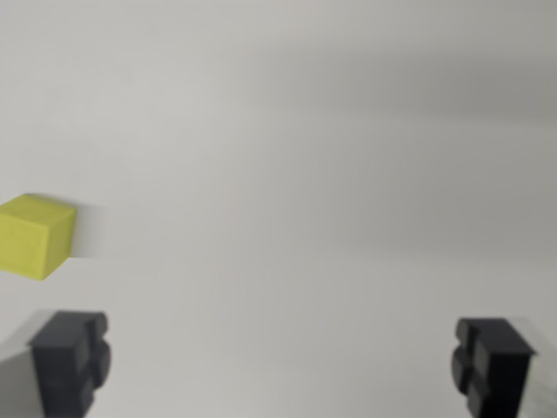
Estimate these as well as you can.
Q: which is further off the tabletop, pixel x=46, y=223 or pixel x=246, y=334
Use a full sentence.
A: Of pixel x=46, y=223 and pixel x=246, y=334, pixel x=46, y=223 is higher.
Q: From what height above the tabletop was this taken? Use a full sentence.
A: The lens's height over the tabletop is 41.1 centimeters.
